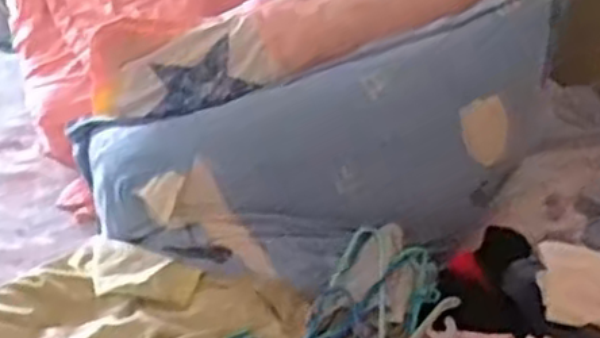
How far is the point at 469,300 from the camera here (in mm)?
1298

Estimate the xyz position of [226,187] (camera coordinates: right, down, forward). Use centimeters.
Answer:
(-9.7, 2.4, 120.8)

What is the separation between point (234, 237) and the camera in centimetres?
118.4

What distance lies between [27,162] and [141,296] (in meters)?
0.423

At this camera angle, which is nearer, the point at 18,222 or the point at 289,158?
the point at 289,158

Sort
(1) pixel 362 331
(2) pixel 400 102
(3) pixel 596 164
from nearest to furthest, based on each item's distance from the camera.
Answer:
(1) pixel 362 331, (2) pixel 400 102, (3) pixel 596 164

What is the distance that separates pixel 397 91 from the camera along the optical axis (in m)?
1.278

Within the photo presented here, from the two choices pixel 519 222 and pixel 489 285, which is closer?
pixel 489 285

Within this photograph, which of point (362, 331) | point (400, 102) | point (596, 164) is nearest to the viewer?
point (362, 331)

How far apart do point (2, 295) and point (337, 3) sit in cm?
62.0

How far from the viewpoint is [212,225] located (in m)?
1.181

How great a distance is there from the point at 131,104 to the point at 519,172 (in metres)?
0.669

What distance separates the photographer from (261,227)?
4.004 ft

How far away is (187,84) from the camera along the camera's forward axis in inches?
48.82

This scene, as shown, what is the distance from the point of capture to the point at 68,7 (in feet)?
4.790

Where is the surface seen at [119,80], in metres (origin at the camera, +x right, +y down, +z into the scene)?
(-0.247, -0.121, 1.247)

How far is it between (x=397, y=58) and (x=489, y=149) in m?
0.202

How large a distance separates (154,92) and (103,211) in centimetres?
17.5

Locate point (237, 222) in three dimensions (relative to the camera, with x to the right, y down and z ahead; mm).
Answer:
(-81, 69, 1185)

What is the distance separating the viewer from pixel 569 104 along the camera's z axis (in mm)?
1774

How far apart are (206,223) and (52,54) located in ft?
1.474

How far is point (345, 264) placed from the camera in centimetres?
121.1

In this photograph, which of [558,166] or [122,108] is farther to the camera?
[558,166]
